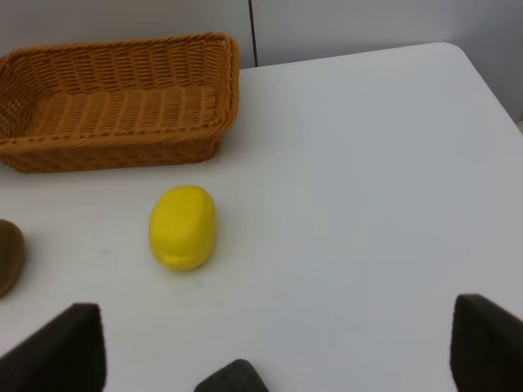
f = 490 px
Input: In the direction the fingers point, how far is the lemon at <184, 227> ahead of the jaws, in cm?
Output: Close to 28.0 centimetres.
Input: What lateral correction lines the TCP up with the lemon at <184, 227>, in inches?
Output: Looks like 2.7 inches left.
